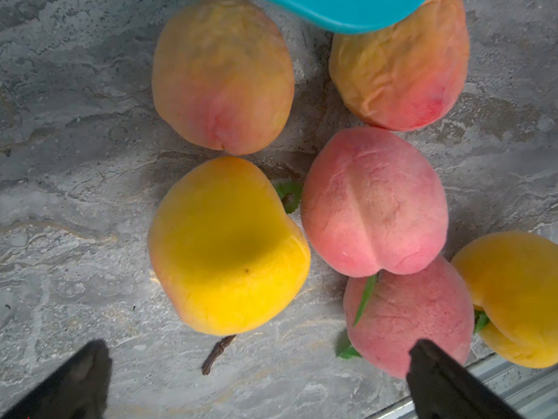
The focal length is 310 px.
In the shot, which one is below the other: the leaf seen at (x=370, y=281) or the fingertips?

The fingertips.

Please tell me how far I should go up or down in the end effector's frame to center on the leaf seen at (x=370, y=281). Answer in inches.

1.6 in down.

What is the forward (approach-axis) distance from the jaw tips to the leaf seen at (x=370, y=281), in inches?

2.9 in.

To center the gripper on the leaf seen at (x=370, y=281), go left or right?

Right.

